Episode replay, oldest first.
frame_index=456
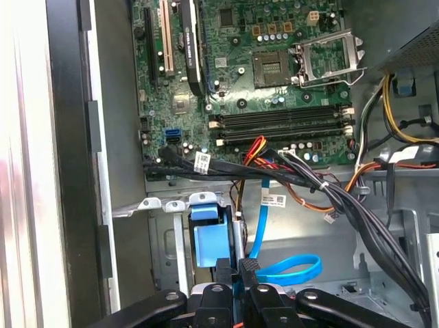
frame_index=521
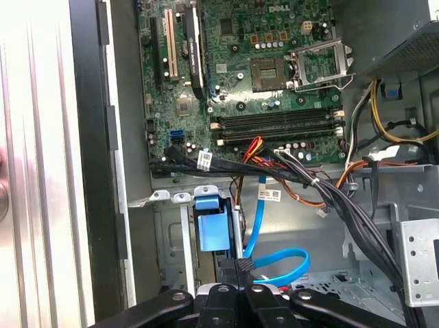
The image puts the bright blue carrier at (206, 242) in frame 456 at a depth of 0.172m.
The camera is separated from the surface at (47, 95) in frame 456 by 0.340m.
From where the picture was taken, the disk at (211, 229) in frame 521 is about 0.197m away.
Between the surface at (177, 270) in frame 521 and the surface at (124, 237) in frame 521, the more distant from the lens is the surface at (177, 270) in frame 521.
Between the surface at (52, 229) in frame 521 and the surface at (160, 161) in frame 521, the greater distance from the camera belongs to the surface at (52, 229) in frame 521.
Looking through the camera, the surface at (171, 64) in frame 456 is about 0.304m away.
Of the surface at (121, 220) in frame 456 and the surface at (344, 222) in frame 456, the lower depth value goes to the surface at (121, 220) in frame 456.
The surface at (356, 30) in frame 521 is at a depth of 0.298m.
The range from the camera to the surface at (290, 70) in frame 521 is 0.340m.
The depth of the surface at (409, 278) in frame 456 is 0.196m.
